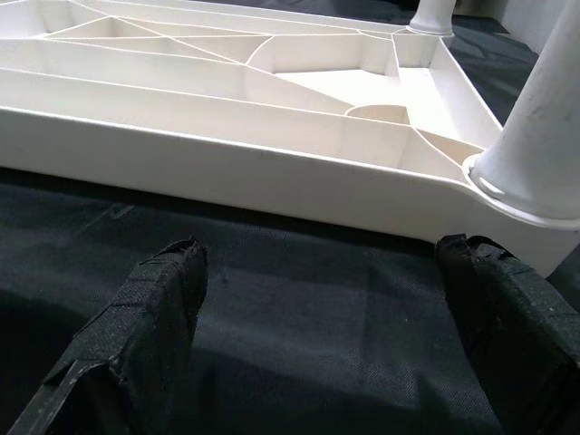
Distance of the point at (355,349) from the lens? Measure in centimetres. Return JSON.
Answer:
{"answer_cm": 13.1}
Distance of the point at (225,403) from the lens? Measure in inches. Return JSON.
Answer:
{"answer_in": 4.6}
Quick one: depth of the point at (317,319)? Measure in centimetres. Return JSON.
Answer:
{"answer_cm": 14.0}
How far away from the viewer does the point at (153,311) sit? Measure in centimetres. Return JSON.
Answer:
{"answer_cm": 6.8}
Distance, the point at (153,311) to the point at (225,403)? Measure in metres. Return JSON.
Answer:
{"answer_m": 0.065}
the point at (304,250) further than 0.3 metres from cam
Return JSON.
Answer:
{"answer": false}
